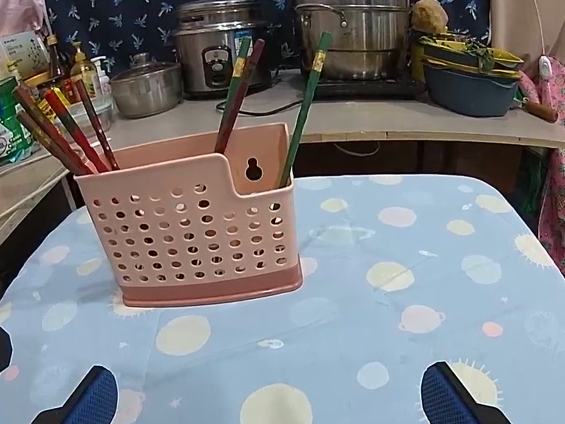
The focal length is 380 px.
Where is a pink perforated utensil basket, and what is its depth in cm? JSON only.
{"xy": [194, 225], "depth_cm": 31.0}
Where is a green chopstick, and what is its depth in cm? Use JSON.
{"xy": [326, 35], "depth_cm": 28.3}
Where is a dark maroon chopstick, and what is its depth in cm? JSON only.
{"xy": [228, 123], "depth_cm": 29.8}
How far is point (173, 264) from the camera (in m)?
0.336
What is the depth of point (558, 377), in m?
0.232
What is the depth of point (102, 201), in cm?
29.6
